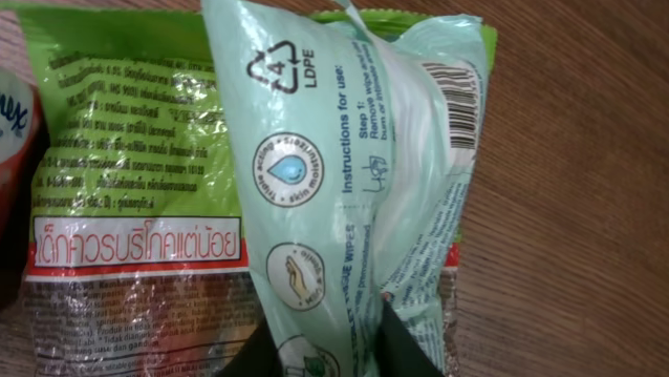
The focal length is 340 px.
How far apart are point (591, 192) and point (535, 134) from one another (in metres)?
0.045

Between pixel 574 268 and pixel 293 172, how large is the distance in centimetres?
16.3

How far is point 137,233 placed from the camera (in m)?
0.093

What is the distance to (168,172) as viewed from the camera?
0.097 metres

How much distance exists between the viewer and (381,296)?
3.18 inches

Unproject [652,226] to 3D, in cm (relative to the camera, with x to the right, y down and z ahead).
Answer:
(16.9, 2.0, 18.1)

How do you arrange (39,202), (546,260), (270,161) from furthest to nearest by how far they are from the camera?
(546,260), (39,202), (270,161)

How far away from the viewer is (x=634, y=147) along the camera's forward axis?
0.178m

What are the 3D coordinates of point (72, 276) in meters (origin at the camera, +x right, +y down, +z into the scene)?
(-0.068, 0.023, 0.087)

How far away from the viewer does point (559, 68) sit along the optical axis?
16.3cm

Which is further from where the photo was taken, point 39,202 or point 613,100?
point 613,100

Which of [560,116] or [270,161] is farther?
[560,116]

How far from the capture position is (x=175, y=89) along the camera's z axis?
9.9cm

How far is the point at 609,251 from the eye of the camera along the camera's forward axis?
17.1 cm

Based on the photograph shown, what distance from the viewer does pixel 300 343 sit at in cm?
7.1

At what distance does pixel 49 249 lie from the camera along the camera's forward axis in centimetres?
8.6

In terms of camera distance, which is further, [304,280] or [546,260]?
[546,260]

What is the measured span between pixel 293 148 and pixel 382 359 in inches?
1.84

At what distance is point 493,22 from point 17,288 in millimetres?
201

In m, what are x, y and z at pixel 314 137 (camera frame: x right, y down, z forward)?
(-0.004, -0.010, 0.066)

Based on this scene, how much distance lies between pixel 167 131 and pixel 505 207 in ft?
0.455

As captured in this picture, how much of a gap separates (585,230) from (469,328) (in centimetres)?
7.9

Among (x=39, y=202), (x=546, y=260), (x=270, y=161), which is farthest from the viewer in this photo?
(x=546, y=260)
